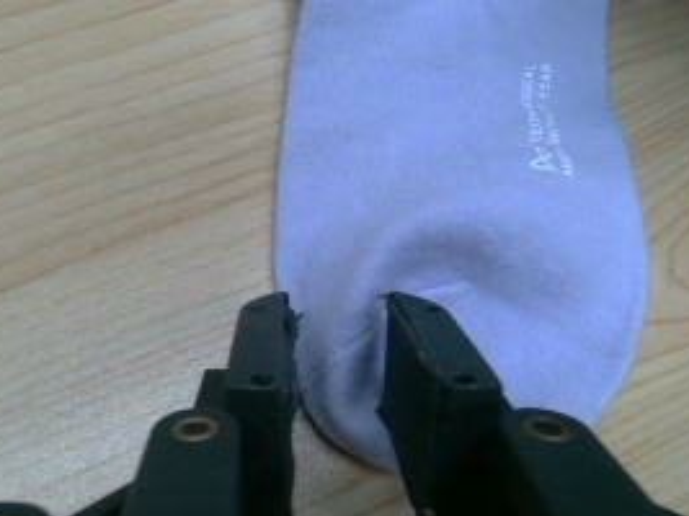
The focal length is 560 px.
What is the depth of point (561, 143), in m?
0.117
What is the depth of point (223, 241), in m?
0.124
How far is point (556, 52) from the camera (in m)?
0.143
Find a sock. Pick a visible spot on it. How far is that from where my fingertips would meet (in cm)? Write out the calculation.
Where the fingertips would meet: pixel (329, 347), depth ≈ 11.4 cm
Sock: pixel (458, 199), depth ≈ 10.1 cm
Forward = object depth - fingertip depth = 10.1 - 11.4 = -1.3 cm
Right of the fingertips ≈ 2.2 cm
Down from the fingertips ≈ -2.7 cm
Total distance = √(forward² + right² + down²) = √((-1.3)² + 2.2² + (-2.7)²) = 3.7 cm
